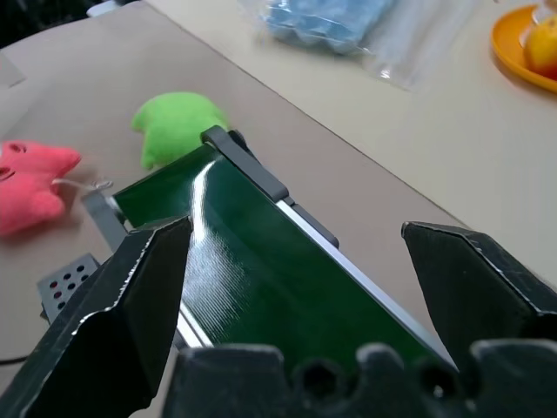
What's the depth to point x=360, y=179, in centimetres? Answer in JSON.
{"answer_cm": 31.3}
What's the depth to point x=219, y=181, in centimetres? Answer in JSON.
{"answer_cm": 22.8}
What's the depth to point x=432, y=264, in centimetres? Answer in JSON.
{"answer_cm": 8.9}
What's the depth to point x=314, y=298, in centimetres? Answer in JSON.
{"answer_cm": 17.3}
